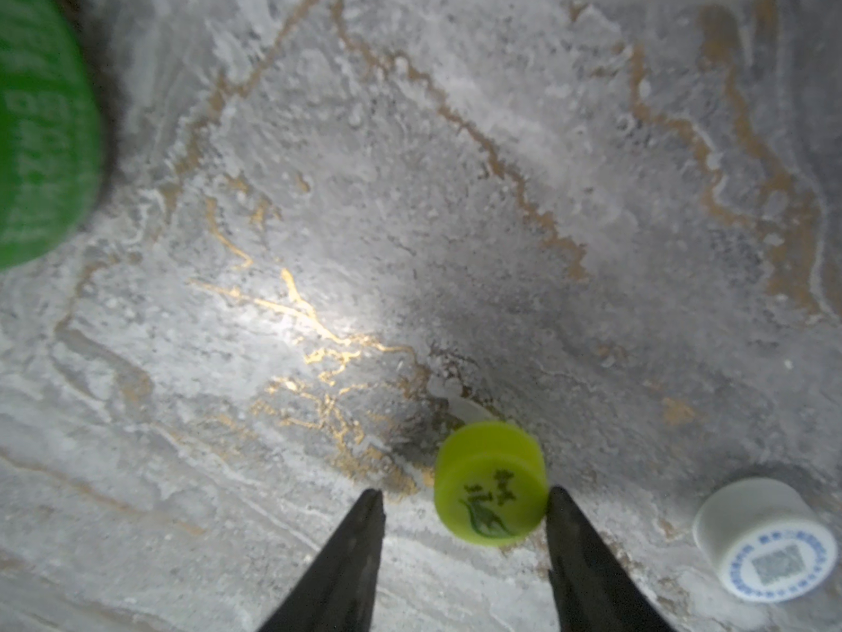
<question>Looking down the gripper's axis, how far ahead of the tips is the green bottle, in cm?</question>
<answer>about 0.6 cm</answer>
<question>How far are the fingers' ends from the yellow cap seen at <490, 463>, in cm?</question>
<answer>about 2.0 cm</answer>
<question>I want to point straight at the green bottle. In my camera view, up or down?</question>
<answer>up</answer>
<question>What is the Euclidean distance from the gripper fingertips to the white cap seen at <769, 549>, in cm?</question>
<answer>about 7.7 cm</answer>
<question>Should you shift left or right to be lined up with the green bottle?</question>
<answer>left</answer>
